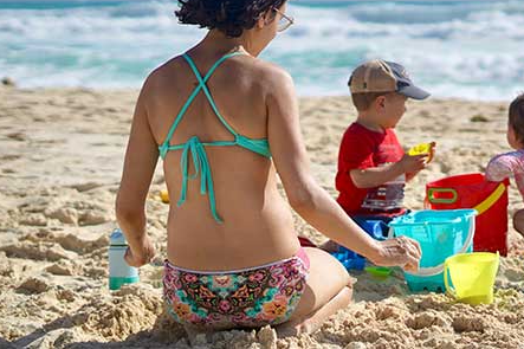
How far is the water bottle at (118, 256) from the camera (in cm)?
348.0
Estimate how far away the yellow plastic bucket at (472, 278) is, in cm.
330.9
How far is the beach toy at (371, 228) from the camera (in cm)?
379.8
